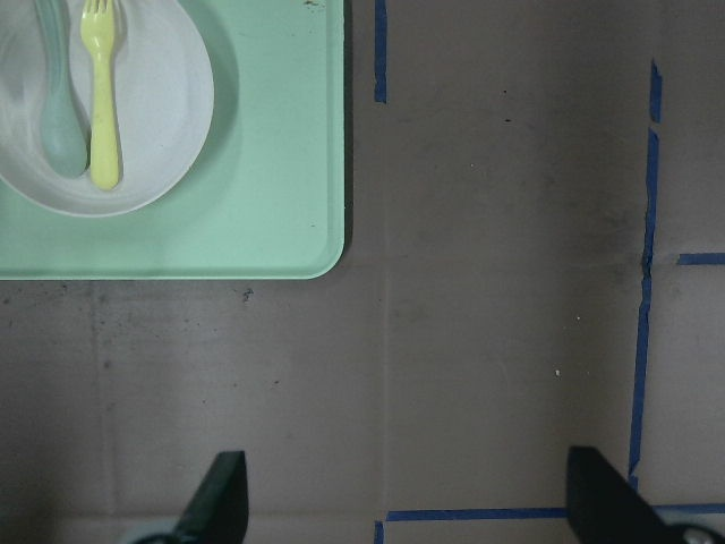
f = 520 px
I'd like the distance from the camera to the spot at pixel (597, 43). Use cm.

43.9

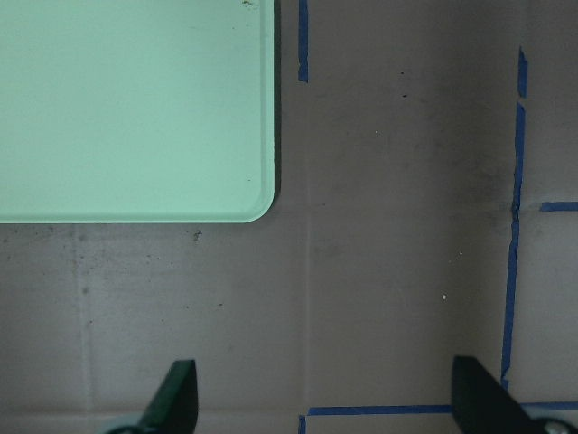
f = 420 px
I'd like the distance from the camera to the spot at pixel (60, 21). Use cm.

42.4

